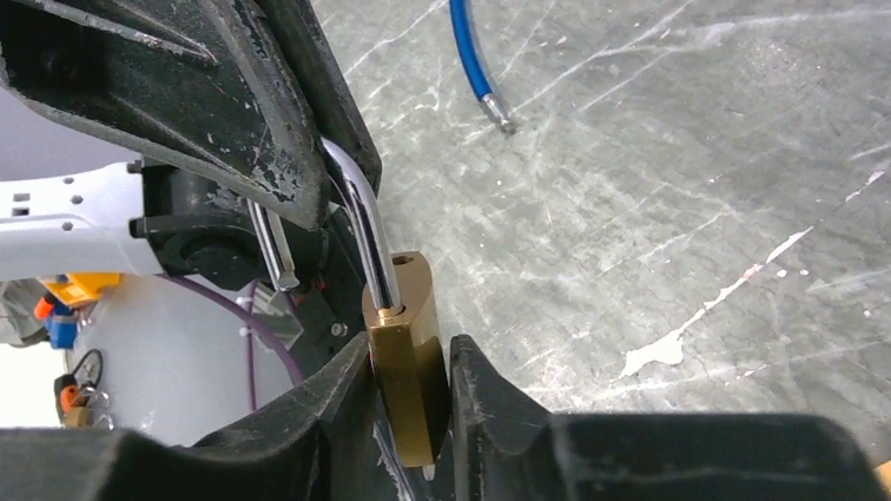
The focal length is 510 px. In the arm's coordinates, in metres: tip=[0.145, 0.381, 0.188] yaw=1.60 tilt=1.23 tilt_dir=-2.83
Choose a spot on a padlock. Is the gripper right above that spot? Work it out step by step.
Padlock: pixel (400, 305)
Going straight down, the gripper lands at: (625, 378)
Error right in the image ≈ 0.020 m (measured in the arm's xy plane; from this camera angle, the point appears left of the landing spot)
Error up in the image ≈ 0.004 m
Image right, in the arm's axes = (cos(yaw), sin(yaw)) = (cos(1.60), sin(1.60)) = (-0.029, 1.000)
Image up, in the arm's axes = (-sin(yaw), cos(yaw)) = (-1.000, -0.029)
Move = error right * image right + error up * image up = 0.020 * (-0.029, 1.000) + 0.004 * (-1.000, -0.029) = (-0.005, 0.020) m
New position = tip + move = (0.145, 0.381) + (-0.005, 0.020) = (0.140, 0.401) m
Distance to move = sqrt((-0.005)^2 + 0.020^2) = 0.021 m
Lined up (within 0.02 m)? 0.021 >= 0.02, so no
